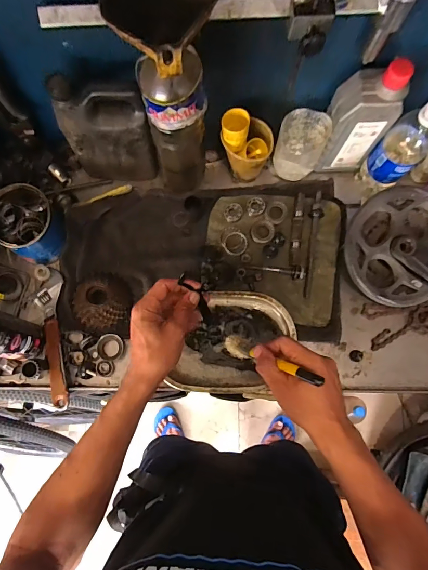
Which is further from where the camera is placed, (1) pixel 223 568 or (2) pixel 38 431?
(2) pixel 38 431

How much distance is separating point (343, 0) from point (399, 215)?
298 mm

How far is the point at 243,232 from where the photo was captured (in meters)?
0.629

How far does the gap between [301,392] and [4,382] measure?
47.5 centimetres

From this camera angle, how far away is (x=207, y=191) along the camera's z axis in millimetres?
643

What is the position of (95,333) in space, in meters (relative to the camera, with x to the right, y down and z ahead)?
(-0.198, 0.083, 0.575)

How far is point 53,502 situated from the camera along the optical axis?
335 millimetres

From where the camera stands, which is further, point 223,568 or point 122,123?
point 122,123

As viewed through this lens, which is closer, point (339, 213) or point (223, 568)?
point (223, 568)

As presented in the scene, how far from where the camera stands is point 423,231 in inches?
24.59

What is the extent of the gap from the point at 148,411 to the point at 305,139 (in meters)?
1.054

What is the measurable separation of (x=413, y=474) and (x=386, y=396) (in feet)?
0.880

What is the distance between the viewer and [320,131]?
607 mm

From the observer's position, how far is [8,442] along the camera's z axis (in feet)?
3.800

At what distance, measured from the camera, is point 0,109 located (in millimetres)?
548

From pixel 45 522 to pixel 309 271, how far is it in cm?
50.6

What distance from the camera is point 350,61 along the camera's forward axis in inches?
21.38

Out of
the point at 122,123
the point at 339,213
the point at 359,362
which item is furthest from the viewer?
the point at 339,213

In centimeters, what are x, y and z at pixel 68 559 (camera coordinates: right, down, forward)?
(-15.5, 29.5, 33.5)

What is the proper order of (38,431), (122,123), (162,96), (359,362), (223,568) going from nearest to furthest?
(223,568)
(162,96)
(122,123)
(359,362)
(38,431)

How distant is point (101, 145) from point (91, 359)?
1.088 feet

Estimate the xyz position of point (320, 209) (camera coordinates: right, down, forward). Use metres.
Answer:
(0.169, -0.116, 0.635)

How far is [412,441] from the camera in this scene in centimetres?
118.3
